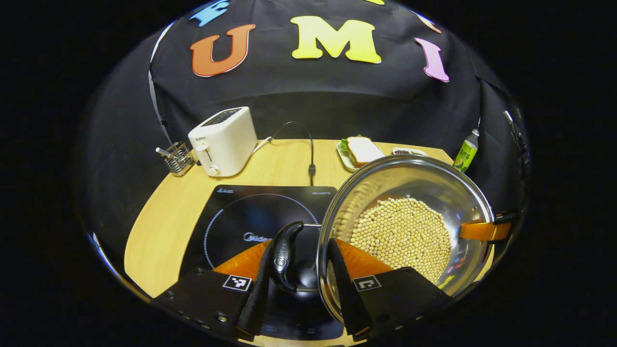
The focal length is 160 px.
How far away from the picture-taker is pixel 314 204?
0.852ft

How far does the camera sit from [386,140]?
61.8cm

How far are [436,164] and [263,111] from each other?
0.58 m

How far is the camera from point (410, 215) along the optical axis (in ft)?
0.59

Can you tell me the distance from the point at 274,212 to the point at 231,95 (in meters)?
0.55

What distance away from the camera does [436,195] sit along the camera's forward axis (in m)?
0.18

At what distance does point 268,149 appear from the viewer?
1.653 ft

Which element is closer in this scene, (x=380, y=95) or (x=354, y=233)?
(x=354, y=233)

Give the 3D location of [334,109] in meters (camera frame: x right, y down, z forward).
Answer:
(0.102, -0.294, 0.535)

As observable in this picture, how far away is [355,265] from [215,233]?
222mm

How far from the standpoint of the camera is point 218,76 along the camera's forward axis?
400 millimetres

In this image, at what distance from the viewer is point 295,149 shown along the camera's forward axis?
1.638 ft

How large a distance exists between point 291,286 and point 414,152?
1.809 ft

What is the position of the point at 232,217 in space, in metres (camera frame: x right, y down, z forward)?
(-0.129, 0.078, 0.231)

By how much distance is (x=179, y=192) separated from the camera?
33.1 cm

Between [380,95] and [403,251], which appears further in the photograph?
[380,95]

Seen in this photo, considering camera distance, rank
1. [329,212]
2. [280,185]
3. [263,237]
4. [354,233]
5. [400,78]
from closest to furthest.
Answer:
[329,212] → [354,233] → [263,237] → [280,185] → [400,78]

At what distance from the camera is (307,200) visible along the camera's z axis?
266 millimetres

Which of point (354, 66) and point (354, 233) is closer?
point (354, 233)

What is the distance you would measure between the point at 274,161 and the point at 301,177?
0.12 meters

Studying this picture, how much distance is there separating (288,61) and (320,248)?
24.22 inches

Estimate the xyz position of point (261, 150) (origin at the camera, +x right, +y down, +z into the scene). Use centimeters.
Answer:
(-15.8, -10.2, 50.1)

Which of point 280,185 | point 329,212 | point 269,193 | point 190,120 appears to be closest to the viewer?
point 329,212
